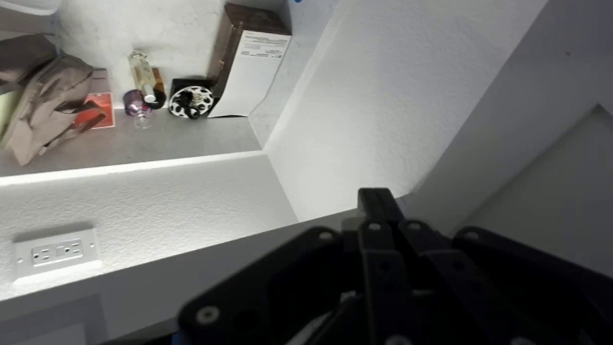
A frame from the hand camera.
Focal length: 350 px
Depth estimate for point (152, 128), please.
1. 1637 millimetres
2. 3404 millimetres
3. 788 millimetres
4. 7077 millimetres
3
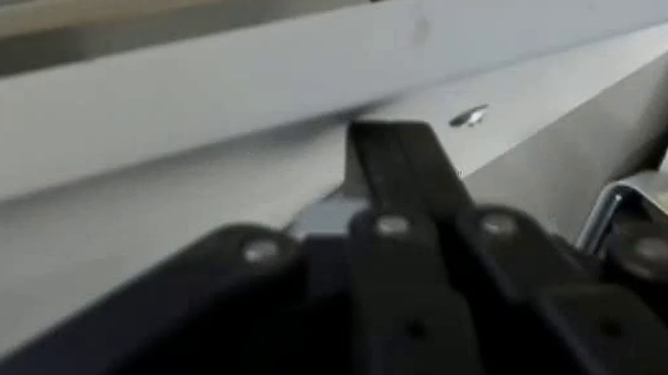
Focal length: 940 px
Depth estimate for point (486, 108), please.
1. 339 millimetres
2. 198 millimetres
2
